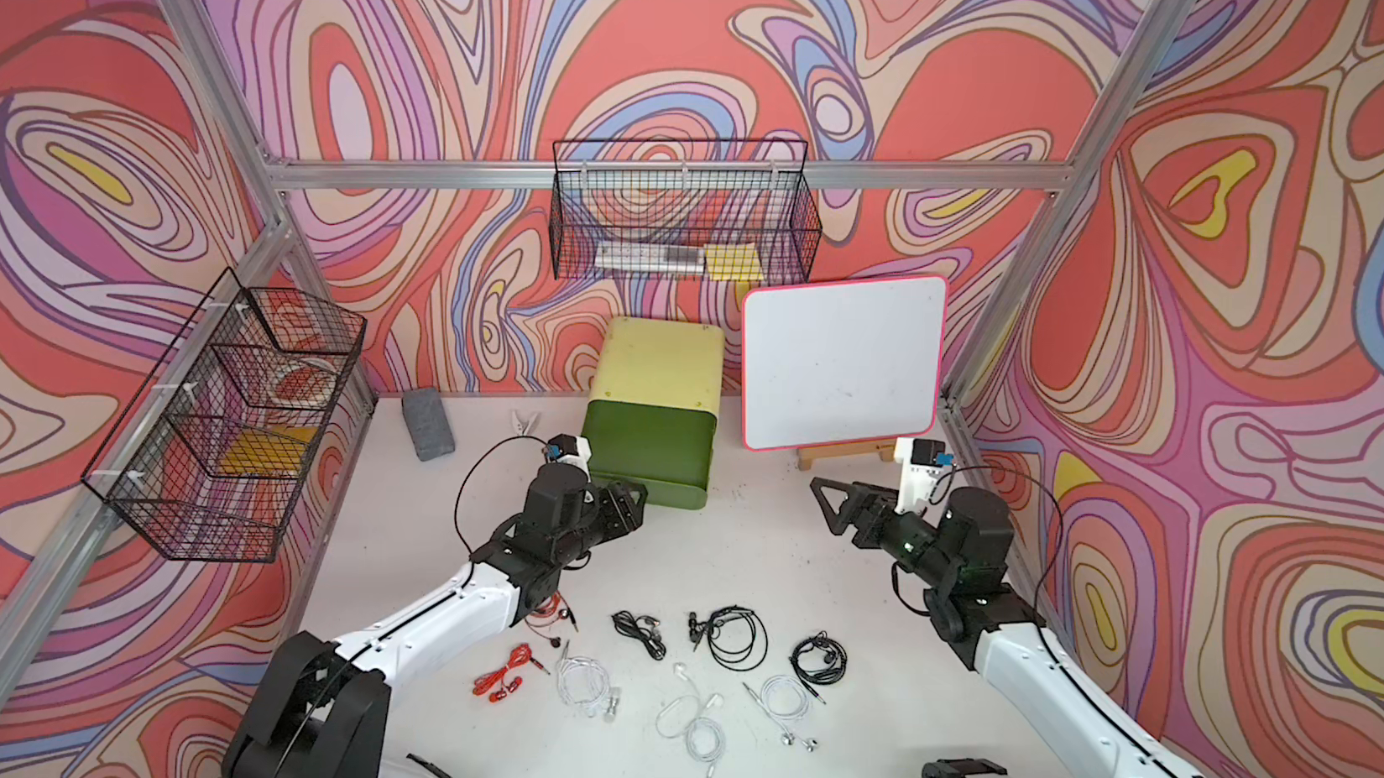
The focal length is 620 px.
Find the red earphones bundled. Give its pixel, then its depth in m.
(521, 654), 0.884 m
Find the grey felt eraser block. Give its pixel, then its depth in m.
(424, 409), 1.166 m
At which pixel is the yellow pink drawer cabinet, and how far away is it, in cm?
(647, 360), 97.3 cm
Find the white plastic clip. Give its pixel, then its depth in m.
(521, 430), 1.144 m
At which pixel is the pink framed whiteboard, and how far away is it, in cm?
(836, 362), 102.7 cm
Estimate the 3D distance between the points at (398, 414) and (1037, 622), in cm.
105.6
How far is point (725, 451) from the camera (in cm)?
109.7
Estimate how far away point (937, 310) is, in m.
1.020
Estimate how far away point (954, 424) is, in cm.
121.6
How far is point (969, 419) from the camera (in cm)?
122.6
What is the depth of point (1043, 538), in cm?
101.0
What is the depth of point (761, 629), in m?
0.916
